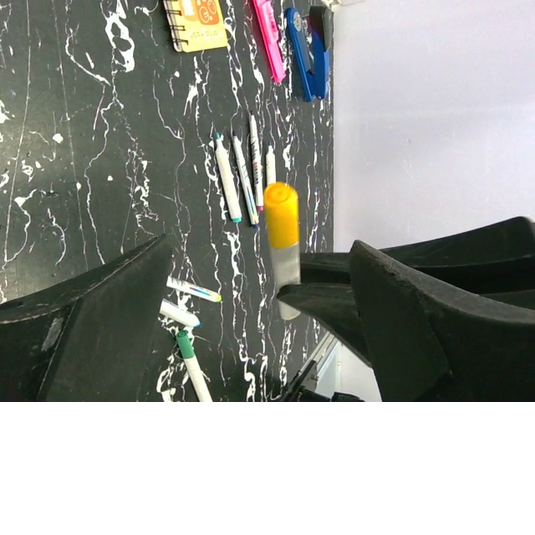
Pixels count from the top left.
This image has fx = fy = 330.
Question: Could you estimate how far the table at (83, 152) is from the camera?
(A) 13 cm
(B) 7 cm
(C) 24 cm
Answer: C

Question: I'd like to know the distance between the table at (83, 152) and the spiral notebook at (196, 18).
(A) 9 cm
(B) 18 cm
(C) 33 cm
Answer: B

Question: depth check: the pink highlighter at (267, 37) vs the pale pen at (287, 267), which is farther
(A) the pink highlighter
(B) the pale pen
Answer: A

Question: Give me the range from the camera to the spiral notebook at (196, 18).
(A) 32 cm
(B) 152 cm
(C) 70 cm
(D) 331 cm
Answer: A

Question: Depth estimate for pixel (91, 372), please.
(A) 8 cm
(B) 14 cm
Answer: A

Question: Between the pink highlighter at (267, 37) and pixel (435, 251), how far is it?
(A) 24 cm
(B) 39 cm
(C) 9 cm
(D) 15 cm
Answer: B

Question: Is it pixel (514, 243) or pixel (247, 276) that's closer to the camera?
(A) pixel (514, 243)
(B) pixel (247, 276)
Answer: A

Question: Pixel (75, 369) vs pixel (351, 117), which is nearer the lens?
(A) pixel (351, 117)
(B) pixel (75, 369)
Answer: B

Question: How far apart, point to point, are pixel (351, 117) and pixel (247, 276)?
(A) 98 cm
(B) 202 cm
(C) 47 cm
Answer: C

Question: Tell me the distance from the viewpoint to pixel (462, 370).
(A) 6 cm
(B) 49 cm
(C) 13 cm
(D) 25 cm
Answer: A

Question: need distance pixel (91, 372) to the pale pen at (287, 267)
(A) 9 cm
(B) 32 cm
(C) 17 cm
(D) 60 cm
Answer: A

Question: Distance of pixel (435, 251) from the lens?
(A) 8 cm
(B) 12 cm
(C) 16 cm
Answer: C

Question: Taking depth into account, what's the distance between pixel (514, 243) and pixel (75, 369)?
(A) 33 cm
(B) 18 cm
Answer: B

